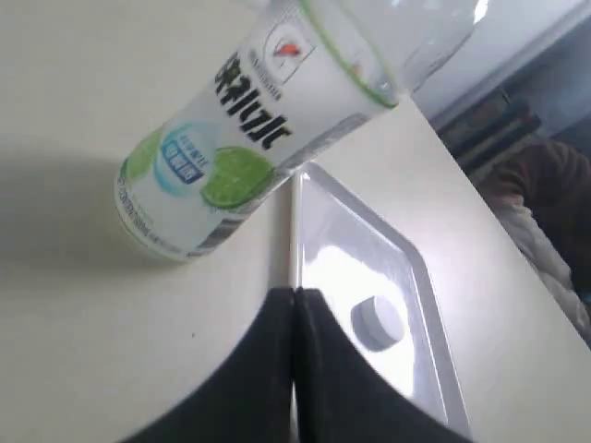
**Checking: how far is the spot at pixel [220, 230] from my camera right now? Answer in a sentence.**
Measured from the camera, the spot at pixel [220, 230] is 230 mm away.

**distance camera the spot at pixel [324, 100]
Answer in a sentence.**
The spot at pixel [324, 100] has a depth from the camera of 176 mm.

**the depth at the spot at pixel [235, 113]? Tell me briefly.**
The spot at pixel [235, 113] sits 192 mm from the camera.

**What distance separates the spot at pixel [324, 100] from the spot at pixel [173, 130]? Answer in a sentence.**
Taking depth into account, the spot at pixel [324, 100] and the spot at pixel [173, 130] are 79 mm apart.

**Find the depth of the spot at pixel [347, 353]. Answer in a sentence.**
Along the camera's viewing axis, the spot at pixel [347, 353] is 82 mm out.

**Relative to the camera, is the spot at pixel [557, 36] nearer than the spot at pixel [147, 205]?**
No

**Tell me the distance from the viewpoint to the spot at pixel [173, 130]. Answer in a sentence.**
Looking through the camera, the spot at pixel [173, 130] is about 214 mm away.

